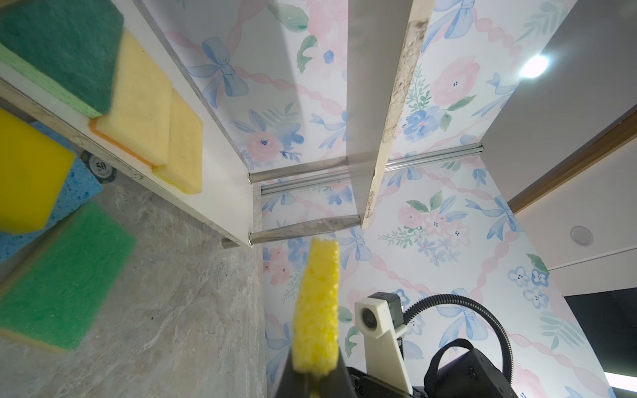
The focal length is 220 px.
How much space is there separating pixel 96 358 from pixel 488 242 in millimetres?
1021

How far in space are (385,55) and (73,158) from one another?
0.297m

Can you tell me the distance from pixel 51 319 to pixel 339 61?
65.0 cm

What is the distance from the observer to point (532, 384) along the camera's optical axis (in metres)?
0.627

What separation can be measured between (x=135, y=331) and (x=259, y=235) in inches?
11.15

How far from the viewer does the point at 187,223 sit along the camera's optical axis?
1.369ft

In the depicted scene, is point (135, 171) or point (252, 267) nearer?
point (135, 171)

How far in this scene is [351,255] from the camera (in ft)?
2.785

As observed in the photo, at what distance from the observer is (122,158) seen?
22.6 centimetres

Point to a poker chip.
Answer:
[100, 167]

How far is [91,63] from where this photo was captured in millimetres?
190

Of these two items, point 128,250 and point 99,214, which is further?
point 128,250

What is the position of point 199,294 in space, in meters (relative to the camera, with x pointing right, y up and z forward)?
(-0.213, -0.158, 0.419)

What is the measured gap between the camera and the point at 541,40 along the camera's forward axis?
0.613m

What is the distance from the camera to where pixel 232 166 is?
0.508m

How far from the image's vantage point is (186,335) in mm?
367

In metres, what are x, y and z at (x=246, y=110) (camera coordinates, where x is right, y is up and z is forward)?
(-0.196, 0.257, 0.656)

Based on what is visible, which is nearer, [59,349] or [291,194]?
[59,349]
